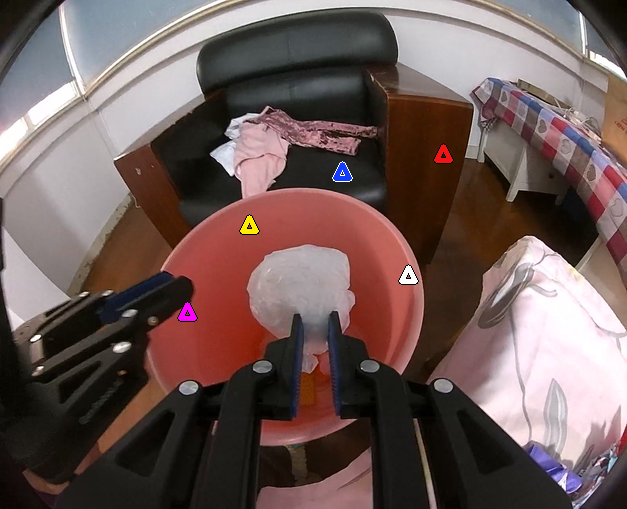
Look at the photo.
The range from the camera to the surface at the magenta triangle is twenty-one centimetres.
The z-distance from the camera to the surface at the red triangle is forty-one centimetres.
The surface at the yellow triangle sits twenty-five centimetres from the camera.
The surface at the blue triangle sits fifty-three centimetres from the camera.
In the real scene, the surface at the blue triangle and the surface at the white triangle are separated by forty-two centimetres, point to point.
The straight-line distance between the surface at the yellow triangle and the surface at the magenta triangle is eleven centimetres.
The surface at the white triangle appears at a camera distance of seventeen centimetres.
